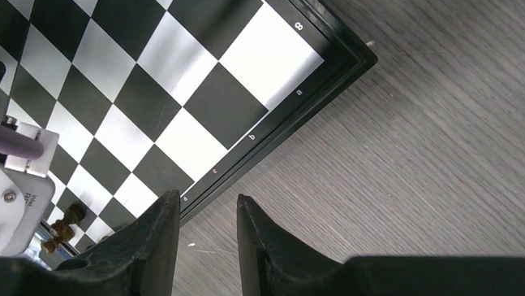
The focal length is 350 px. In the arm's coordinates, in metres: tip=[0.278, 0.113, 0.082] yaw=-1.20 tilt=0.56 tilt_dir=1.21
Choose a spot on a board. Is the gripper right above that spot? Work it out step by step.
Board: pixel (176, 62)
Spot straight below the gripper: (248, 149)
Error right in the picture ≈ -0.042 m
Error up in the picture ≈ 0.042 m
Picture right, in the arm's axes = (cos(yaw), sin(yaw)) = (cos(-1.20), sin(-1.20)) = (0.362, -0.932)
Picture up, in the arm's axes = (-sin(yaw), cos(yaw)) = (0.932, 0.362)
Move = error right × picture right + error up × picture up = -0.042 × (0.362, -0.932) + 0.042 × (0.932, 0.362) = (0.024, 0.054) m
New position = tip + move = (0.278, 0.113) + (0.024, 0.054) = (0.302, 0.167) m
Length of the move = √(0.024² + 0.054²) = 0.059 m
Lined up (within 0.02 m)? 0.059 ≥ 0.02, so no
